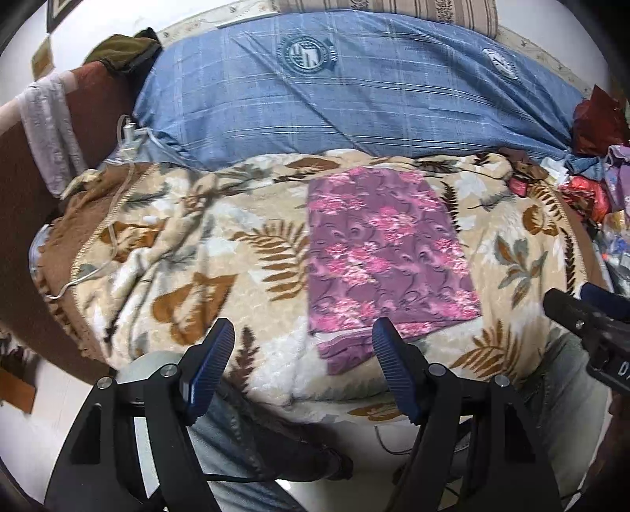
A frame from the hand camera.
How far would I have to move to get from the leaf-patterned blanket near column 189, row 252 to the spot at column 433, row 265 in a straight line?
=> 38.4 cm.
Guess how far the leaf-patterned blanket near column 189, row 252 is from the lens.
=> 39.1 cm.
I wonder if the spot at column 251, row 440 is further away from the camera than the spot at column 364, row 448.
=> No.
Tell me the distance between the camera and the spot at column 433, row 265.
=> 28.0 cm.
